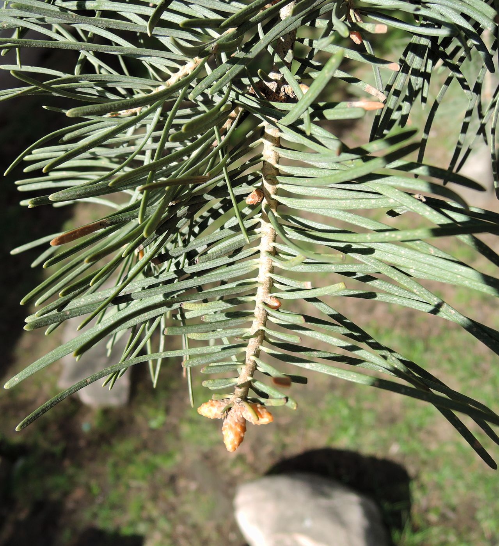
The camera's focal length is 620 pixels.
The light brown stem located at <263, 261> is at a depth of 0.159 meters.
The spot at <336, 200> sits 0.153 meters from the camera.
Straight-line distance, the light brown stem located at <263, 261> to the orange bud located at <233, 429>: 0.043 meters.
Relative to the camera, the orange bud located at <233, 429> sits at a depth of 0.156 meters.
The 3D distance between the spot at <229, 421> and the spot at <167, 292> comes to 0.036 meters.
Measured in 3D, the distance from the spot at <336, 200> to the spot at <416, 81> is 0.039 meters.
The spot at <167, 292> appears at a camera distance of 0.155 meters.
